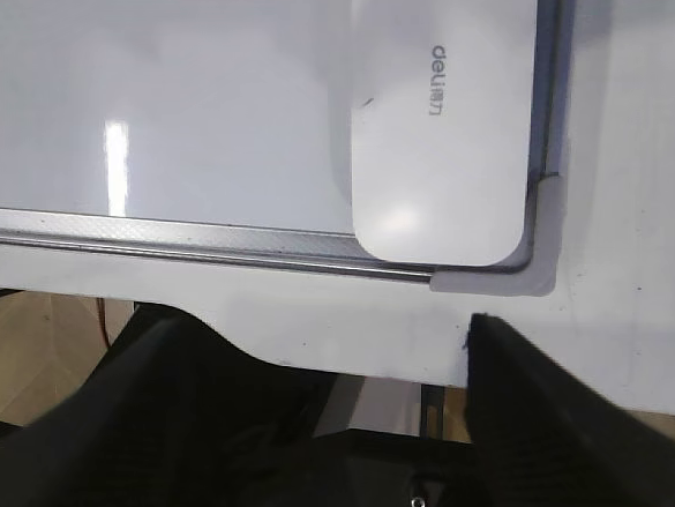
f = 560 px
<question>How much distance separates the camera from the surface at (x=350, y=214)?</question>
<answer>~24 cm.</answer>
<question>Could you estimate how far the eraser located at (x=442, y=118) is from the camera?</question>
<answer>~19 cm.</answer>
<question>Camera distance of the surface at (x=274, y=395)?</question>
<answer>~28 cm.</answer>
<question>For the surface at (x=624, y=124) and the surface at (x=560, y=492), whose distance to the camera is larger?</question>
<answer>The surface at (x=624, y=124).</answer>
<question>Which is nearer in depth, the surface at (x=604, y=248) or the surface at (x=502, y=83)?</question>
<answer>The surface at (x=502, y=83).</answer>
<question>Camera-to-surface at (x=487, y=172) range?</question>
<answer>~20 cm.</answer>
